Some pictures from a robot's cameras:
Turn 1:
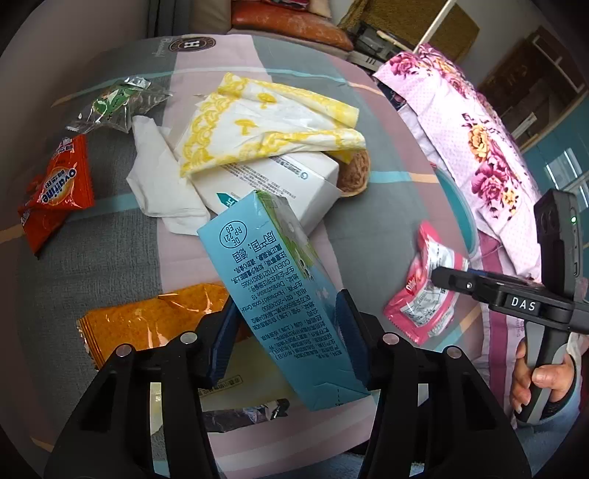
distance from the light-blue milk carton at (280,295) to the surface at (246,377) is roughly 0.06 m
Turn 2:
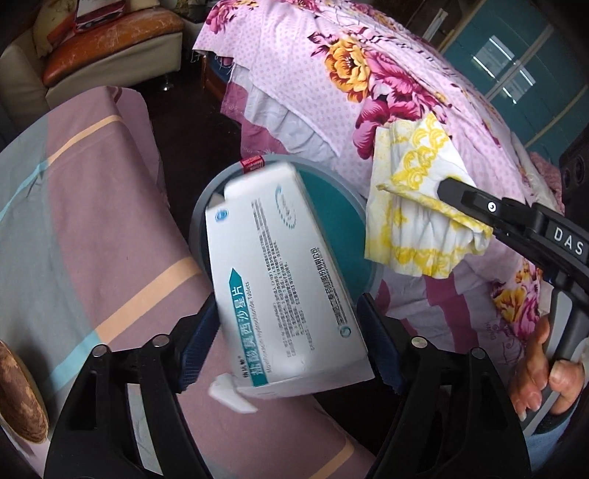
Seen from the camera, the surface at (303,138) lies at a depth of 0.42 m.
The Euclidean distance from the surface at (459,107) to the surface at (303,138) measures 0.31 m.
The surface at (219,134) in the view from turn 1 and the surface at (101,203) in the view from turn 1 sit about 0.11 m from each other.
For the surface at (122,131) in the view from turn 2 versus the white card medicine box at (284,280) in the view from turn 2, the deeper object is the surface at (122,131) in the view from turn 2.
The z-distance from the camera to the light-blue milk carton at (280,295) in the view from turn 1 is 0.09 m.
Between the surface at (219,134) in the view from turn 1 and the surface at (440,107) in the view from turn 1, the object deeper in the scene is the surface at (440,107) in the view from turn 1.
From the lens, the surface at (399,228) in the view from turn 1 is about 0.22 m away.
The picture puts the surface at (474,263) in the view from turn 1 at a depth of 0.45 m.
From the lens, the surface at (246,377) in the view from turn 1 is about 0.11 m away.
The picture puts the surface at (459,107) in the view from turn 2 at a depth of 0.25 m.
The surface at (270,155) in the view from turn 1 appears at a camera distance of 0.13 m.
